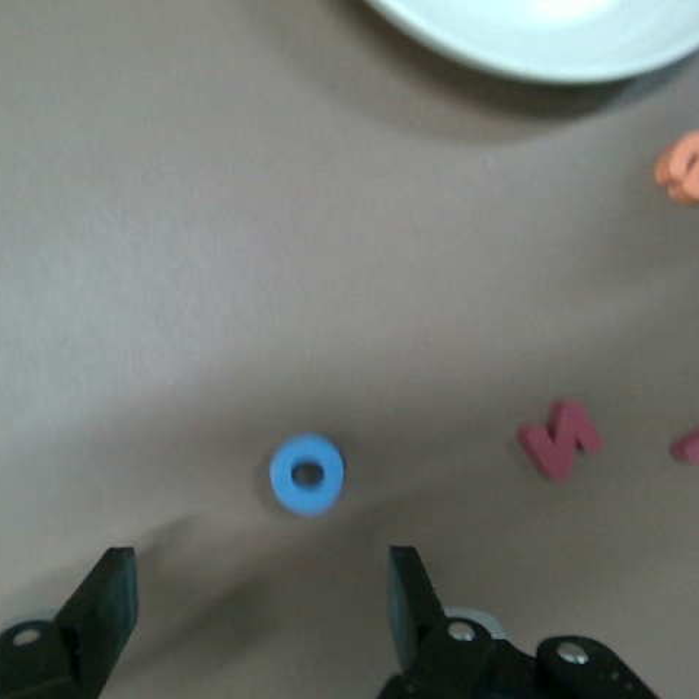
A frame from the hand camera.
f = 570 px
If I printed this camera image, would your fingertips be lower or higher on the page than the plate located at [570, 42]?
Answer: Lower.
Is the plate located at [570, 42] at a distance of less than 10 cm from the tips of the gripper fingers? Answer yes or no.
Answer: No.
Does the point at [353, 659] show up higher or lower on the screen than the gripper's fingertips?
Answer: Lower.
